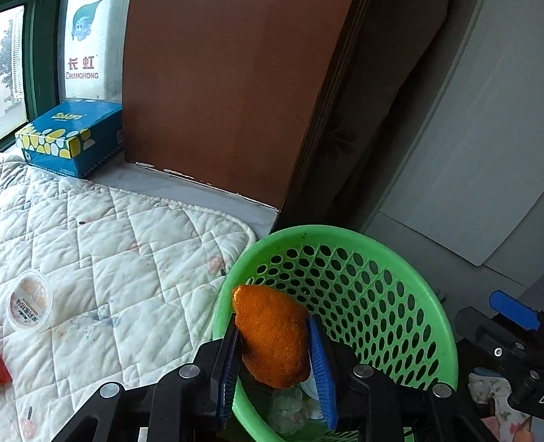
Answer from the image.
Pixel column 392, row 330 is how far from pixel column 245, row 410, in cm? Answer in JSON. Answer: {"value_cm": 25.3}
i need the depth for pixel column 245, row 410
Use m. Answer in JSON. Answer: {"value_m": 0.151}
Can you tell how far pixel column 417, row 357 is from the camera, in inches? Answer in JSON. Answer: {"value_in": 10.5}
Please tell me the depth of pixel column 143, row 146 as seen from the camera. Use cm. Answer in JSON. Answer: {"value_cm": 40.2}
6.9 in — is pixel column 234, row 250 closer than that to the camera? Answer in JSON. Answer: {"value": false}
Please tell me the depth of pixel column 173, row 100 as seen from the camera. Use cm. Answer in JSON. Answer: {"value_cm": 33.9}
